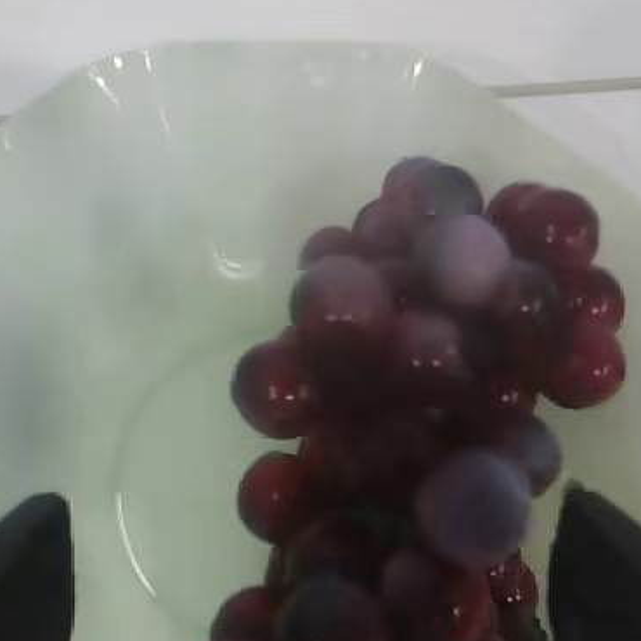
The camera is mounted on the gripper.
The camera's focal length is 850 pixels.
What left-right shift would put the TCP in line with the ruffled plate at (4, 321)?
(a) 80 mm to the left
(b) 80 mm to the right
a

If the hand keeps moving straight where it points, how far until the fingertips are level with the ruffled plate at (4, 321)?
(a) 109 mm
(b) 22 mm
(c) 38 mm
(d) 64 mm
a

